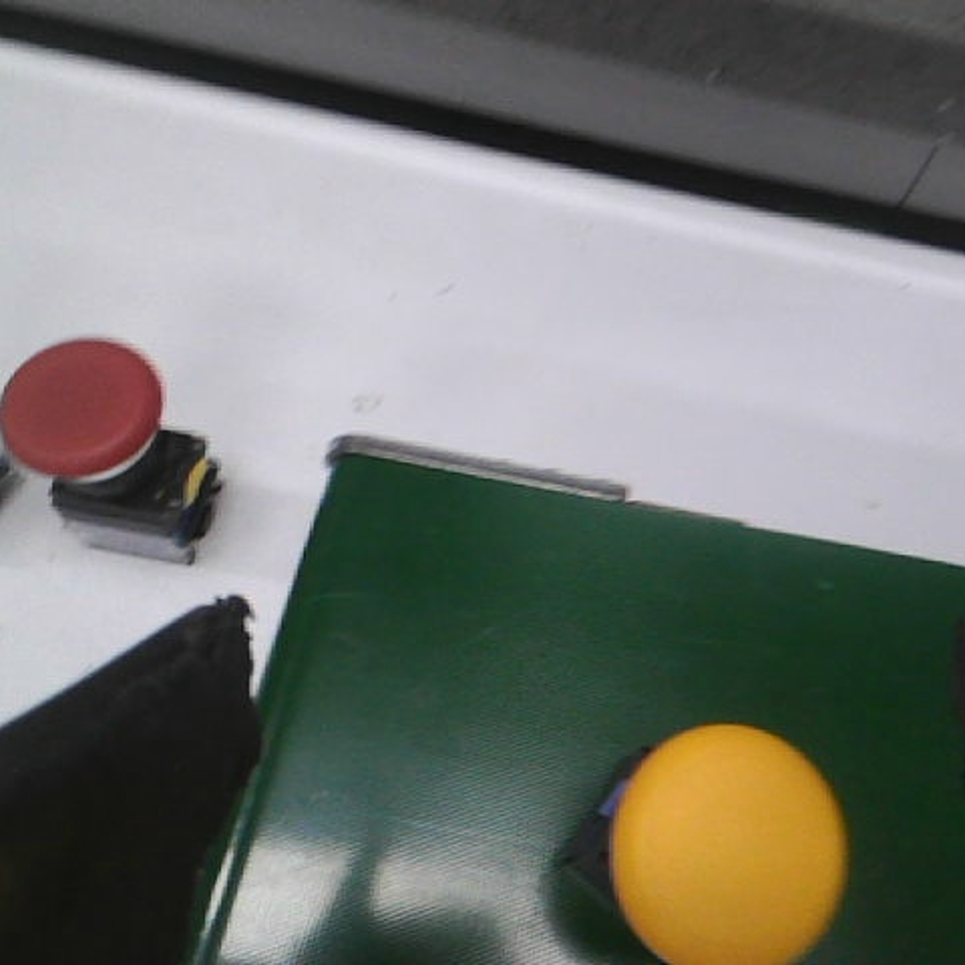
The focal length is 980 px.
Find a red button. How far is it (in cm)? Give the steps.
Pixel: (79, 411)
Edges: (80, 340), (80, 475)
Size in pixels = 475 - 340 = 135 px
Actual size ≈ 3.5 cm
Distance = focal length * actual size / size in pixels = 980 * 3.5 / 135 = 25.4 cm
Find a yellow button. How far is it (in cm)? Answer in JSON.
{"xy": [726, 845], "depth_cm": 14.1}
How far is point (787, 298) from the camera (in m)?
0.372
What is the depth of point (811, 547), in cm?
25.4
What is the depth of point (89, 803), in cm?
7.1
